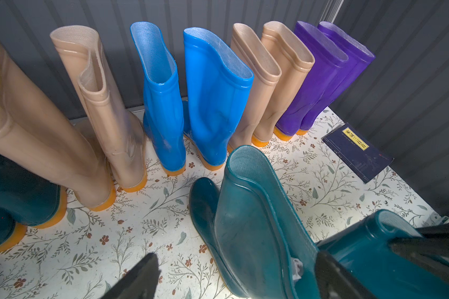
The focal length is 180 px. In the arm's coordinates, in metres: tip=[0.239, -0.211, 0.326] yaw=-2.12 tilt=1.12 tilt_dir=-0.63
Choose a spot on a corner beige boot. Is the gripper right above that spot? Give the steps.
Corner beige boot: at (77, 41)
Where the gripper would land: (209, 290)
Error right in the picture ≈ -0.223 m
Error up in the picture ≈ 0.265 m
Picture right, in the arm's axes = (cos(yaw), sin(yaw)) = (cos(-2.12), sin(-2.12)) = (-0.522, -0.853)
Picture up, in the arm's axes = (-sin(yaw), cos(yaw)) = (0.853, -0.522)
Move = error right × picture right + error up × picture up = -0.223 × (-0.522, -0.853) + 0.265 × (0.853, -0.522) = (0.342, 0.052) m
Target = tip + move = (0.239, -0.211) + (0.342, 0.052) = (0.581, -0.159) m
Length of the move = √(0.342² + 0.052²) = 0.346 m
Lined up (within 0.02 m)? 0.346 ≥ 0.02, so no
